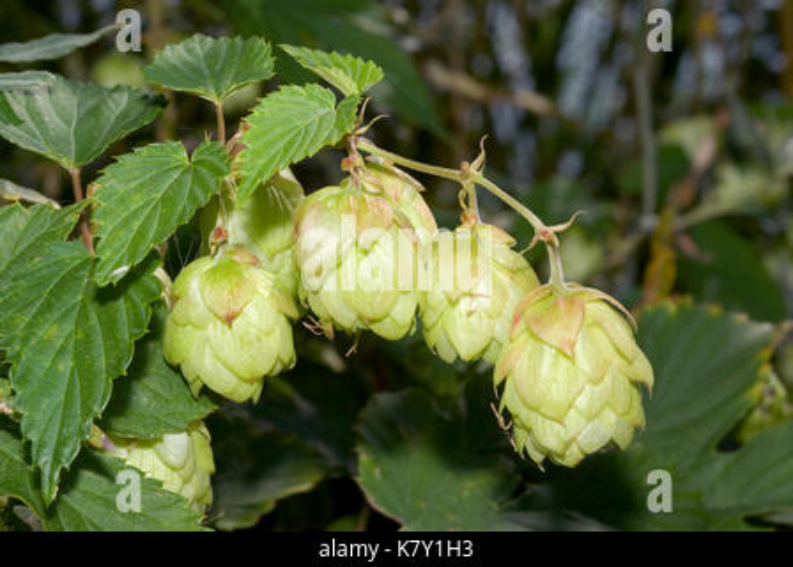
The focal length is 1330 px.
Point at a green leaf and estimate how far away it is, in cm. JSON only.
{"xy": [431, 466], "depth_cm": 34.8}
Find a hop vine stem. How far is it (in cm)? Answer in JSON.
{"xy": [489, 186], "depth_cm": 24.7}
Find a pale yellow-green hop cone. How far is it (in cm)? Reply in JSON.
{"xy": [570, 374], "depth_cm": 24.2}
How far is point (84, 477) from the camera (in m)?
0.260
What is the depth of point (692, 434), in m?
0.375
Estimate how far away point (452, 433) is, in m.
0.355
